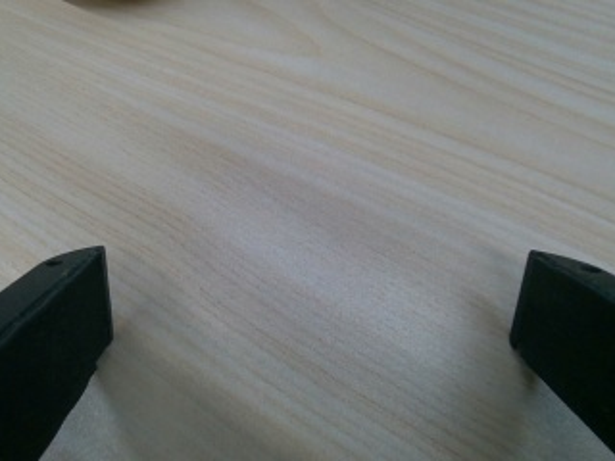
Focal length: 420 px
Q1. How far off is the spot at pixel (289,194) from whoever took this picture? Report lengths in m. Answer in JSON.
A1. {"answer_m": 0.114}

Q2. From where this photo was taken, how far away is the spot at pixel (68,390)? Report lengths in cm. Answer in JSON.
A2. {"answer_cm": 6.4}

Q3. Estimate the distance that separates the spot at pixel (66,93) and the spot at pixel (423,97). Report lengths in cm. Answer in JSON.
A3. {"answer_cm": 11.3}

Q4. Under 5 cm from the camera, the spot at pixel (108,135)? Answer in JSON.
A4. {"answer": false}

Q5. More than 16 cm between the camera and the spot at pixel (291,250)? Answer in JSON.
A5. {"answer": false}

